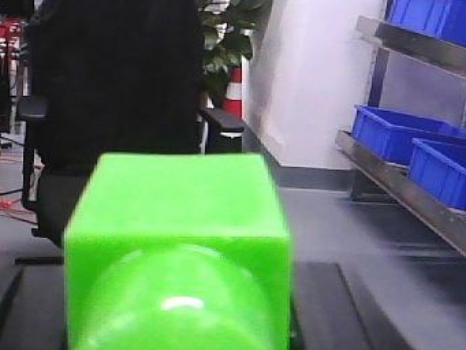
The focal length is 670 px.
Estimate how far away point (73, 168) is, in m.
2.065
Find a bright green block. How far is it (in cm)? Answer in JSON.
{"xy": [178, 238], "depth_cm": 8.9}
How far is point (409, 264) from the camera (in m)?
2.551
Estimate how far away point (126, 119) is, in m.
2.078
